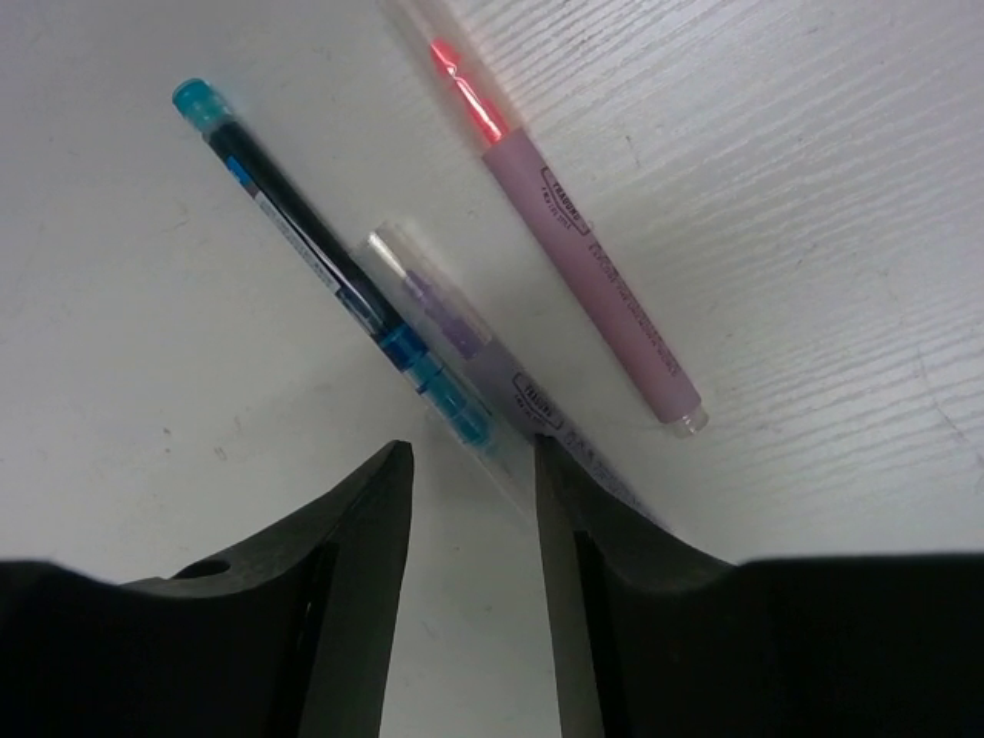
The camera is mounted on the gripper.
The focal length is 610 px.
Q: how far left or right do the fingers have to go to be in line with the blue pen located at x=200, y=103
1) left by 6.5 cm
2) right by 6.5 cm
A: 1
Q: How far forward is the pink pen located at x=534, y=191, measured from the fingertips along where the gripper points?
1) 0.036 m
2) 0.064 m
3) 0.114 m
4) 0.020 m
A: 1
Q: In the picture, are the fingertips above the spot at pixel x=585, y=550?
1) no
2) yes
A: 2
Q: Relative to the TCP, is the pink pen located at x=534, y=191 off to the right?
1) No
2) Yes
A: 2
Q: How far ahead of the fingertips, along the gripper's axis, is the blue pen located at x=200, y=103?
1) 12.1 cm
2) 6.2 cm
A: 2
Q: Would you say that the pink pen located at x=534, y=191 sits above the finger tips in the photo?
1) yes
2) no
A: 1
